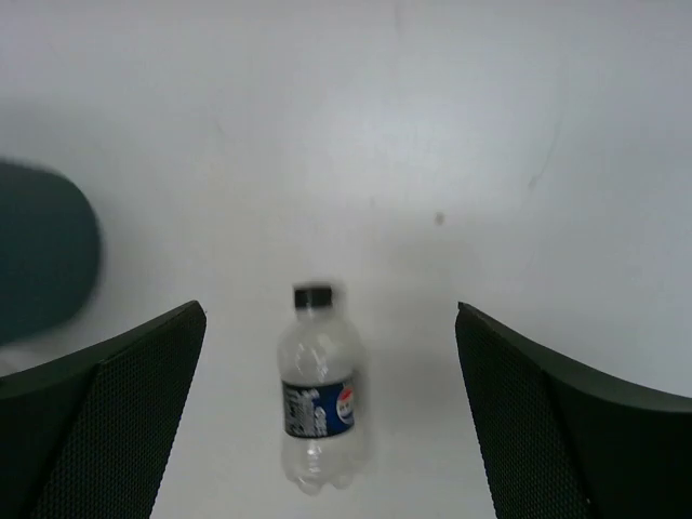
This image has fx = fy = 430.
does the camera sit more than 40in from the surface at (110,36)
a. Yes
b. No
b. No
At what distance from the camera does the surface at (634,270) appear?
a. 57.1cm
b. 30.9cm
b. 30.9cm
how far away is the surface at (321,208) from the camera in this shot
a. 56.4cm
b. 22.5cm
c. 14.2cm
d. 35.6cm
d. 35.6cm
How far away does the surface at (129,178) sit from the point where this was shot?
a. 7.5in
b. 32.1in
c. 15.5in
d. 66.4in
c. 15.5in
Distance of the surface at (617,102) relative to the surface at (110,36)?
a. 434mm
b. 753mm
a. 434mm
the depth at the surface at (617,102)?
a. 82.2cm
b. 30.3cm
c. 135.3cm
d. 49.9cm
b. 30.3cm
